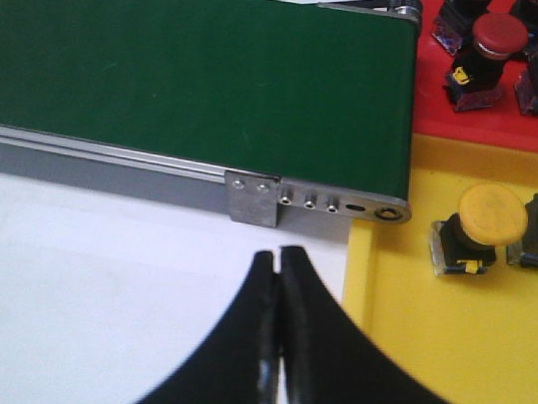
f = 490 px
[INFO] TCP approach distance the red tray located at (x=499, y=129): 283 millimeters
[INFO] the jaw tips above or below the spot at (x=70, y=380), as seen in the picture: above
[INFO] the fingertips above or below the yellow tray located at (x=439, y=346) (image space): above
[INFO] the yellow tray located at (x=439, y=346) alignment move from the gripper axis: right 98 millimeters, down 152 millimeters
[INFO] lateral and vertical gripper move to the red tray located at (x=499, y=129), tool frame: right 175 millimeters, down 52 millimeters
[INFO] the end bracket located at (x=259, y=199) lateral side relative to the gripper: left
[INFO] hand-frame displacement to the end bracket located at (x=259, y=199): left 14 millimeters, down 69 millimeters, forward 189 millimeters
